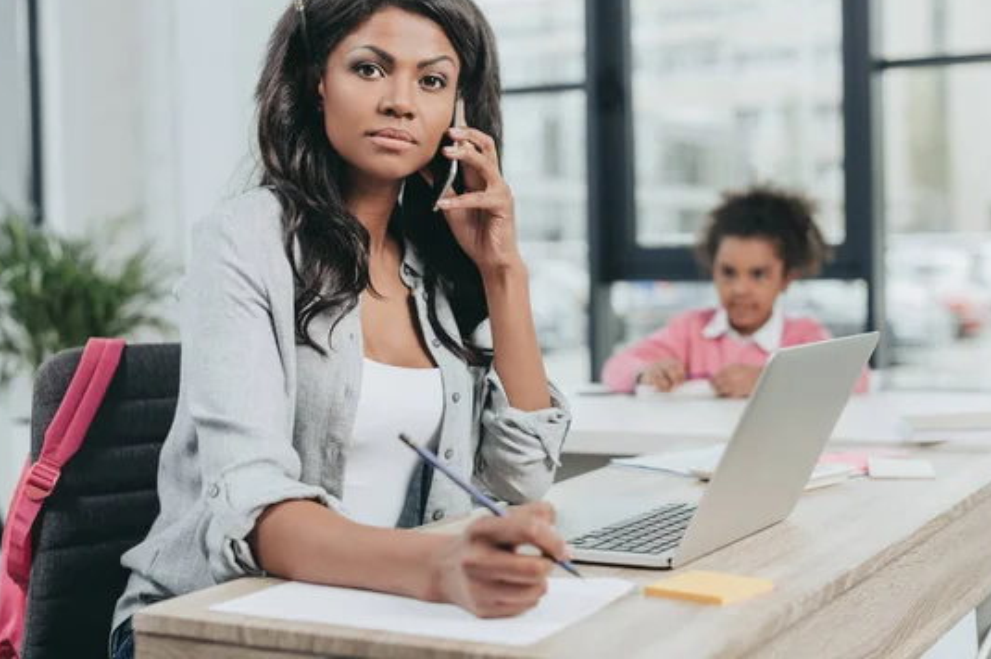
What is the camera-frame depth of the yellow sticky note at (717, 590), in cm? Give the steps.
Edge pixels: (644, 592), (772, 584)
Actual span across the view: about 10.7 cm
Apparent span = sqrt((772 - 644)^2 + (592 - 584)^2) = 128 px
Focal length: about 1360 px
Depth = focal length * actual span / apparent span = 1360 * 10.7 / 128 = 113.7 cm
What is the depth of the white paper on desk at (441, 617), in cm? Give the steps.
Edge pixels: (210, 607), (619, 599)
Actual span across the view: about 32.2 cm
Apparent span = sqrt((619 - 210)^2 + (607 - 599)^2) = 409 px
Depth = focal length * actual span / apparent span = 1360 * 32.2 / 409 = 107.1 cm
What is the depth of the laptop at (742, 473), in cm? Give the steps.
Edge pixels: (619, 565), (875, 335)
Actual span across the view: about 33.0 cm
Apparent span = sqrt((875 - 619)^2 + (565 - 335)^2) = 344 px
Depth = focal length * actual span / apparent span = 1360 * 33.0 / 344 = 130.5 cm
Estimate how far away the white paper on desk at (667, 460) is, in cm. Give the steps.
Edge pixels: (610, 463), (725, 446)
Actual span across the view: about 15.9 cm
Apparent span = sqrt((725 - 610)^2 + (463 - 446)^2) = 116 px
Depth = focal length * actual span / apparent span = 1360 * 15.9 / 116 = 186.4 cm
